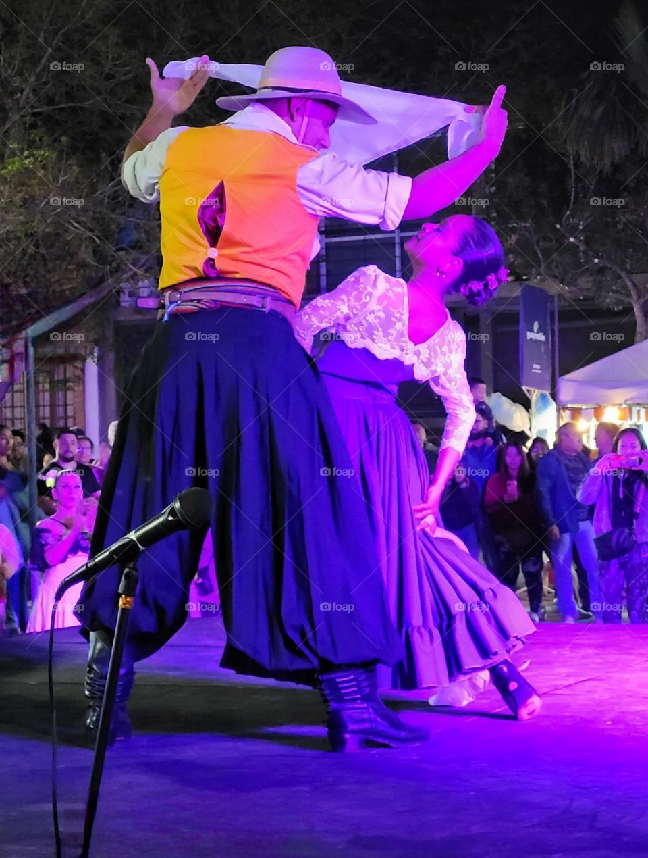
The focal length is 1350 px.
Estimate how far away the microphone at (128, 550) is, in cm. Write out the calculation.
Edge pixels: (61, 581), (211, 504)
Real size parallel to the image plane ~ 26.9 cm
Size in the image = sqrt((211 - 61)**2 + (581 - 504)**2) = 169 px
Depth = focal length * real size / size in the image = 1350 * 26.9 / 169 = 214.9 cm
